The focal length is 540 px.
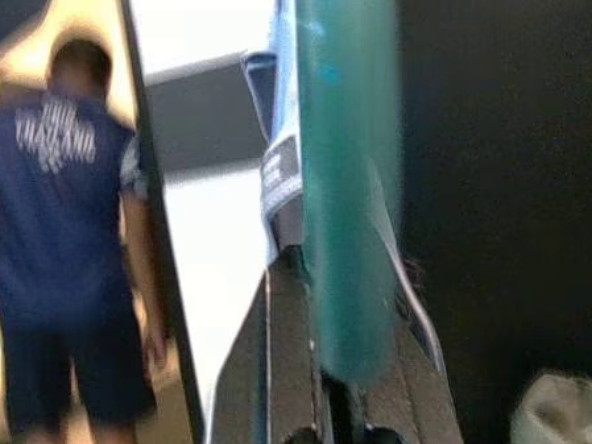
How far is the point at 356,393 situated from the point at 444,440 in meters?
0.013

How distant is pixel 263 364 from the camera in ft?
0.241

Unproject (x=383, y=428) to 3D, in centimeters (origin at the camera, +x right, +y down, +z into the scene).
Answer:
(1.1, 2.7, 7.0)

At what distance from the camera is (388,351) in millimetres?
75

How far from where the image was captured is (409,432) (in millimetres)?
68

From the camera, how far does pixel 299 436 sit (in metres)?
0.070

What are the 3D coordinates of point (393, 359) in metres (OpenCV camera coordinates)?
(0.013, 0.019, 0.075)

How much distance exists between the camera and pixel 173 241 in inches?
40.91

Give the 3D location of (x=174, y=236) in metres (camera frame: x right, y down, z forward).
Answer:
(-0.240, 0.027, 1.039)

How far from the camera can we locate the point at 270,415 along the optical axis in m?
0.069

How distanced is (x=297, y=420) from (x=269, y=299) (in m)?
0.017

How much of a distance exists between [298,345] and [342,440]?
0.014 m

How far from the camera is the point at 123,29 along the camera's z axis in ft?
3.349

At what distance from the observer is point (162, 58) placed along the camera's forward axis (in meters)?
1.006

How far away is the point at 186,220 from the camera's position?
103.3 centimetres
